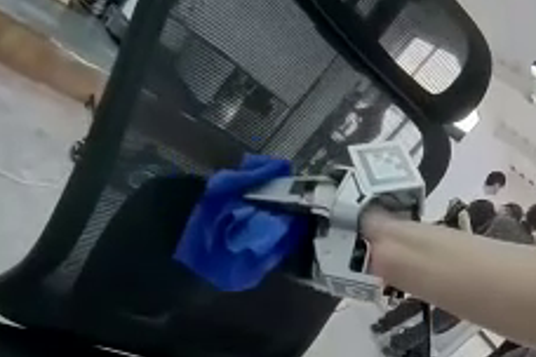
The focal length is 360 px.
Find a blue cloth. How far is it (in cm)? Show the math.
Pixel: (231, 243)
Edges: (208, 188), (281, 261)
Span in pixels = √((281 − 208)² + (261 − 188)²) = 103 px
Actual span ≈ 10.2 cm
Depth = focal length × actual span ÷ span in pixels = 360 × 10.2 ÷ 103 = 35.7 cm
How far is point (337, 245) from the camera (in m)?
0.317
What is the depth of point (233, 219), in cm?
34.7
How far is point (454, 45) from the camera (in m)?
0.464
